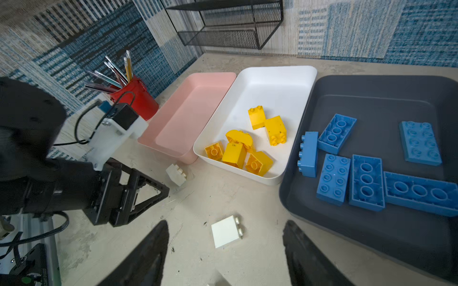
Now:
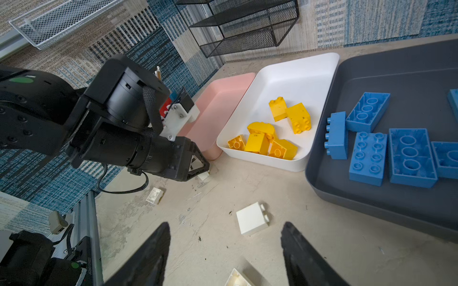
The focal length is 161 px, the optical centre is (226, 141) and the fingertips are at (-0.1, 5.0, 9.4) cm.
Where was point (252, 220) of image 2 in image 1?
[227, 233]
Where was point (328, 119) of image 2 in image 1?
[302, 136]
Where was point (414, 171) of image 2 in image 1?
[368, 198]
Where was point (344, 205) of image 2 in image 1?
[311, 223]
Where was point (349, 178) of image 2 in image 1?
[316, 197]
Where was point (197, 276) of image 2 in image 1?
out of view
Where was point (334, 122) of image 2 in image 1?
[307, 141]
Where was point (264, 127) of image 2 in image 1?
[243, 137]
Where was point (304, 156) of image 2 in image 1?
[279, 175]
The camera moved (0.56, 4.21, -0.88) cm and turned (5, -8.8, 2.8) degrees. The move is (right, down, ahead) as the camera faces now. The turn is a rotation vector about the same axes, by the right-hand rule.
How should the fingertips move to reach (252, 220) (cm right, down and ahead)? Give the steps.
Same point in image 1: (227, 233)
Lens distortion: small
Corrected for the turn = (227, 233) rotated by (-5, 8.8, -2.8) degrees = (258, 254)
Disparity in y = 254 - 220 = 34 px
Pixels from centre = 254 - 141 = 113 px
Depth = (focal length * move down - pixels from centre * move ahead) / disparity = (161 * 4.21 - 113 * (-0.88)) / 34 = (677.81 - (-99.44)) / 34 = 777.25 / 34 = 22.9 cm
Right of the camera ~ 3.7 cm
Down from the camera ~ 10.5 cm
From the fingertips = (right, down, depth) - fingertips = (3.7, 10.5, 22.9) - (-0.1, 5.0, 9.4) = (3.8, 5.5, 13.5) cm
Between the fingers? no
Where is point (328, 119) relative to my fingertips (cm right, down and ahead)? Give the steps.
Same point in image 1: (302, 136)
Lens distortion: small
Corrected for the turn = (302, 136) rotated by (-5, 8.8, -2.8) degrees = (335, 146)
Disparity in y = 146 - 119 = 27 px
Pixels from centre = 146 - 141 = 5 px
Depth = (focal length * move down - pixels from centre * move ahead) / disparity = (161 * 4.21 - 5 * (-0.88)) / 27 = (677.81 - (-4.4)) / 27 = 682.21 / 27 = 25.3 cm
Right of the camera ~ 16.0 cm
Down from the camera ~ -3.2 cm
From the fingertips = (right, down, depth) - fingertips = (16.0, -3.2, 25.3) - (-0.1, 5.0, 9.4) = (16.1, -8.2, 15.9) cm
Between the fingers? no
